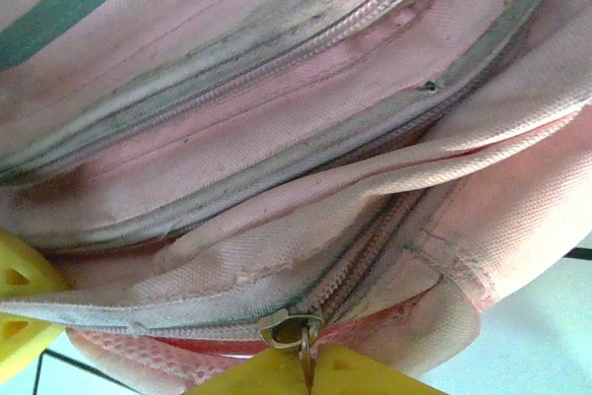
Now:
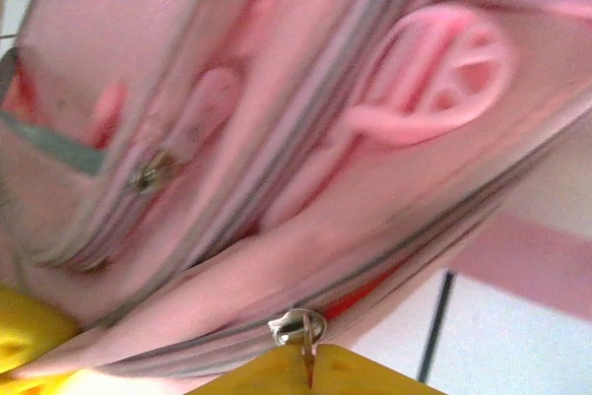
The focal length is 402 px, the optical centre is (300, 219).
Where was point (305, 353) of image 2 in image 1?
on the gripper
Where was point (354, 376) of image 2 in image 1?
on the gripper
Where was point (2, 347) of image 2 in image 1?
moved
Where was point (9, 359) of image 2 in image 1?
moved
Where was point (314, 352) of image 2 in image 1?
on the gripper
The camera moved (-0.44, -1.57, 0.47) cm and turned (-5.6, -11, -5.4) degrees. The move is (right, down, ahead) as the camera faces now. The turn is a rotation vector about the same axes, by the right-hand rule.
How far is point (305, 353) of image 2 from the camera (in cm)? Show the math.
Match in image 1: it moves with the camera, so can't triangulate
Estimated depth ≈ 8.4 cm
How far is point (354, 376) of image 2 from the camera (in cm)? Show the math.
Match in image 1: it moves with the camera, so can't triangulate
Estimated depth ≈ 7.4 cm
